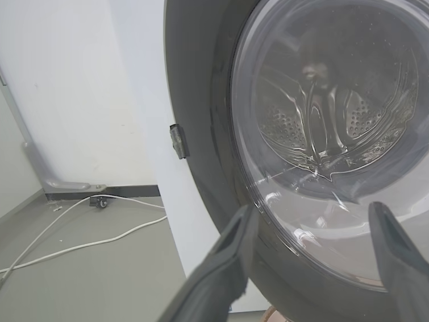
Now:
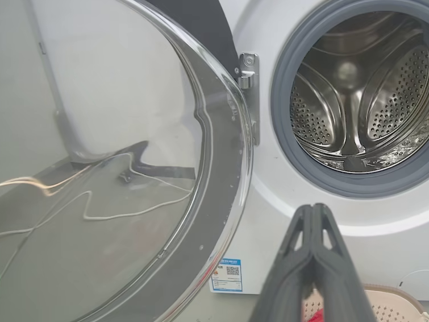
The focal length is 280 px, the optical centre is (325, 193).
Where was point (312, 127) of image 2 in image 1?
[291, 132]
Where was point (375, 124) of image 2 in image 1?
[354, 123]
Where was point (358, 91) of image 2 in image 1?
[332, 91]
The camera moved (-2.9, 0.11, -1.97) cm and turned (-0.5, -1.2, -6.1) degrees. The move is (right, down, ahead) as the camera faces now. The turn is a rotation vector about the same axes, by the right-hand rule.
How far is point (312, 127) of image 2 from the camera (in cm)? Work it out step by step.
In image 1: (291, 132)
Lens distortion: small
With the camera's turn undone = (291, 132) rotated by (0.5, 1.2, 6.1) degrees = (304, 127)
Shift in x = 304 - 312 = -8 px, too small to triangulate
Depth ≈ 86.1 cm
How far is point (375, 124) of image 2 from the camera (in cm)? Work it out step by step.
In image 1: (354, 123)
Lens distortion: small
With the camera's turn undone = (354, 123) rotated by (0.5, 1.2, 6.1) degrees = (367, 124)
Shift in x = 367 - 375 = -8 px, too small to triangulate
Depth ≈ 86.0 cm
